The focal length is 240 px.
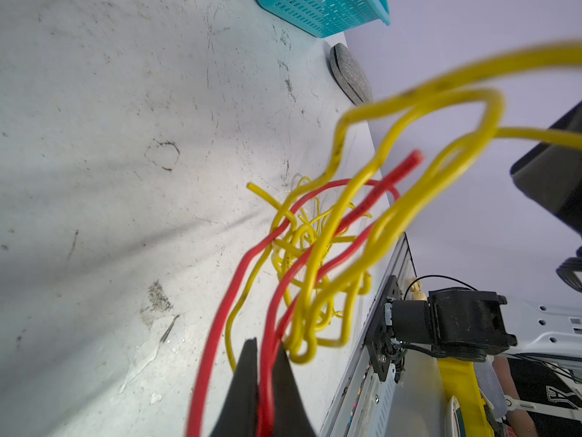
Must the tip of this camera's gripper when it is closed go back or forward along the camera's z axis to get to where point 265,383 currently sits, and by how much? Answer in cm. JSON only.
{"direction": "back", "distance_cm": 2.4}

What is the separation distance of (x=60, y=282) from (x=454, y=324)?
0.43 m

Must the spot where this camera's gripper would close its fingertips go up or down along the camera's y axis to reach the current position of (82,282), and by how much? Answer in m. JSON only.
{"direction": "up", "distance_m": 0.021}

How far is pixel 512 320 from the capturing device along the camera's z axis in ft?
1.16

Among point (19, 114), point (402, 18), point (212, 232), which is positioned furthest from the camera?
point (402, 18)

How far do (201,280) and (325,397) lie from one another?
0.620 feet

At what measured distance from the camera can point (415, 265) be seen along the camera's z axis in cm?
74.7

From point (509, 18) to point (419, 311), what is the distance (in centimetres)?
55.1

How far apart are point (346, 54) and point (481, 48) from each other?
12.09 inches

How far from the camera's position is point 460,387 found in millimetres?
716

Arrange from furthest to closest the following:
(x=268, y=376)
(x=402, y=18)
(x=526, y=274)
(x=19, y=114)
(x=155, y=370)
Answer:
(x=526, y=274), (x=402, y=18), (x=155, y=370), (x=19, y=114), (x=268, y=376)

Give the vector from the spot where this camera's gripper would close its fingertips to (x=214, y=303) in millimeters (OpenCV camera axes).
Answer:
(-43, 5, 72)

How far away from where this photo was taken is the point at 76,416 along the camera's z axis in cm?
9.9

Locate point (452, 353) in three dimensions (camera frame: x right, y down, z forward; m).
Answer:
(0.215, 0.171, 0.362)

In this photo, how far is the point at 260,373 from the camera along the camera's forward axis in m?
0.07

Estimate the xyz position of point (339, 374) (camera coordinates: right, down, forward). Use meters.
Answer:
(0.053, 0.166, 0.291)

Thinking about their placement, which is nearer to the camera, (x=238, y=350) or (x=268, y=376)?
(x=268, y=376)

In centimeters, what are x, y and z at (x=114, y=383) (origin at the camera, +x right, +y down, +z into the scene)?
(-8.6, 7.5, 11.2)

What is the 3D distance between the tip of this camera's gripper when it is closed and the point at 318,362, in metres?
0.19

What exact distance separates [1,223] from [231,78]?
0.19 metres

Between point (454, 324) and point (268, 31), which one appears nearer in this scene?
point (268, 31)

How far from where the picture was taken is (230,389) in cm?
6.5

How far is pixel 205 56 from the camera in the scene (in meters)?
0.20

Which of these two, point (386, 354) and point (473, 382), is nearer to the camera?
point (386, 354)

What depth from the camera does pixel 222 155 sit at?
0.20 meters

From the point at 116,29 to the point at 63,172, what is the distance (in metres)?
0.10

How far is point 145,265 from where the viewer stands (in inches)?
5.23
